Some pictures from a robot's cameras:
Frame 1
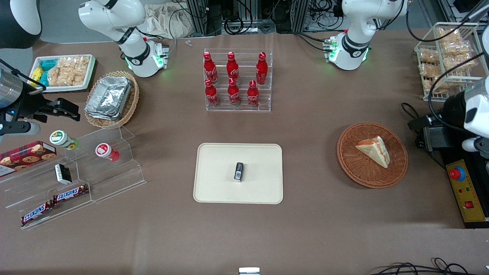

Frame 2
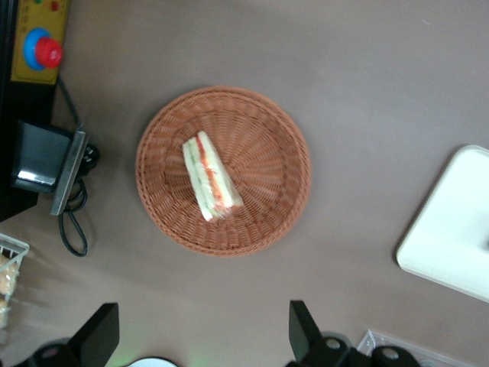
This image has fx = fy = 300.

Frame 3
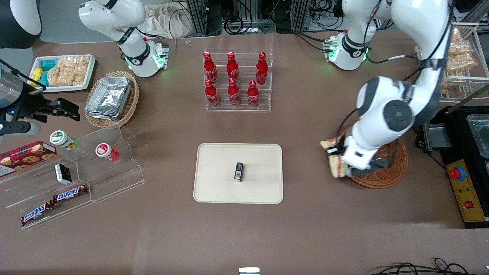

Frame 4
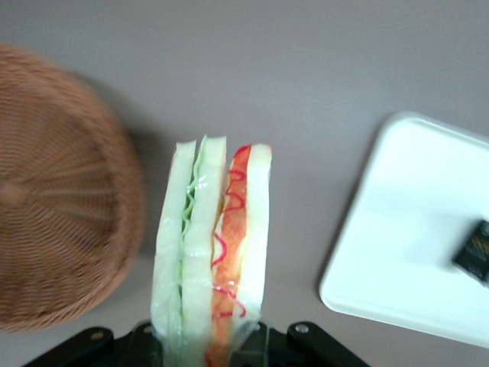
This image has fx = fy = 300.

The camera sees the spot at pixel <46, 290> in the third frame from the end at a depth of 61.7cm.
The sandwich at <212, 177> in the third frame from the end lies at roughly 45.4cm from the camera.
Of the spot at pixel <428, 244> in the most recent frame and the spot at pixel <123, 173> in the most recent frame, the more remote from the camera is the spot at pixel <428, 244> in the most recent frame.
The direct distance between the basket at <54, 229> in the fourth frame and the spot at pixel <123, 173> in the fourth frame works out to 11.8cm.
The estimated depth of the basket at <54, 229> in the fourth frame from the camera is 33.4cm.
